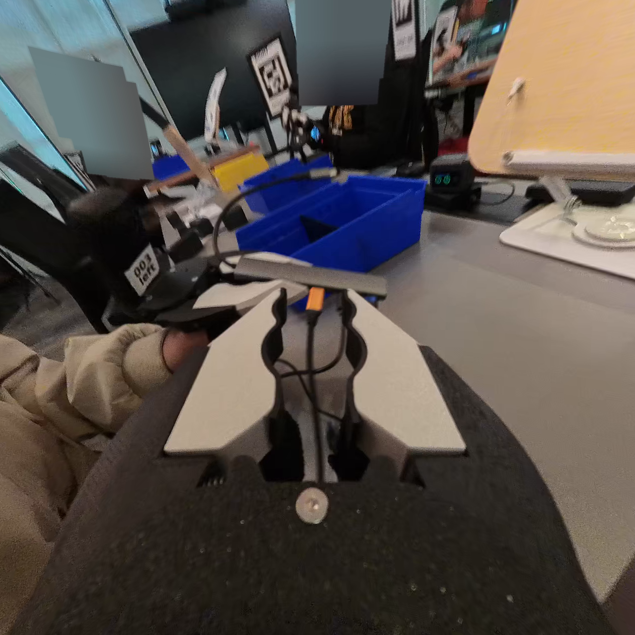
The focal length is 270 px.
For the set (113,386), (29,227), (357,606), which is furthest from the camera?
(29,227)

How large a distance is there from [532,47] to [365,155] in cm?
92.8

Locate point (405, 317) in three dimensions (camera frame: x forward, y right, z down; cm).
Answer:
(36.5, 11.9, 0.0)

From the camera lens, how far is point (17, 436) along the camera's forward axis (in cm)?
24.1

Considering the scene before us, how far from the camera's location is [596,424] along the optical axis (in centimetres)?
21.5

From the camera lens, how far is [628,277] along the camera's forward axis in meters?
0.31

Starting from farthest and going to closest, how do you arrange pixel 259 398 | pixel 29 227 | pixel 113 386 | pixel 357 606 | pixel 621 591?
pixel 29 227, pixel 113 386, pixel 621 591, pixel 259 398, pixel 357 606

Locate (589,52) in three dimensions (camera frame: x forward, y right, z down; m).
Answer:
(0.278, 0.278, -0.270)

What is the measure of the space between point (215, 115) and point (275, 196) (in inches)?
61.73

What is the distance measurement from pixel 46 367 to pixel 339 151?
125.5cm

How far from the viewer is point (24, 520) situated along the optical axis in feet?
0.66

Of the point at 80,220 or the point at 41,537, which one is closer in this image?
the point at 80,220

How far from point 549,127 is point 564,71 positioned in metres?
0.05

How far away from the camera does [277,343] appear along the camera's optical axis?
4.24 inches

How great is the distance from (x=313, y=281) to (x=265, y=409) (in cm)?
15.3

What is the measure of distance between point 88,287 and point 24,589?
1.21 m

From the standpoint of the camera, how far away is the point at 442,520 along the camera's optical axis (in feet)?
0.15

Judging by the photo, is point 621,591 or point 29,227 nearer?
point 621,591

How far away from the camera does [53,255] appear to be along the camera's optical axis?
1042 mm

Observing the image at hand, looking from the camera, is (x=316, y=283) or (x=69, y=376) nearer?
(x=316, y=283)

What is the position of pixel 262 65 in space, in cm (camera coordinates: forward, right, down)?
(147.5, -30.0, -136.8)

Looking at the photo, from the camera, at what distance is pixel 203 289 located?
9.64 inches

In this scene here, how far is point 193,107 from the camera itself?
119.51 inches
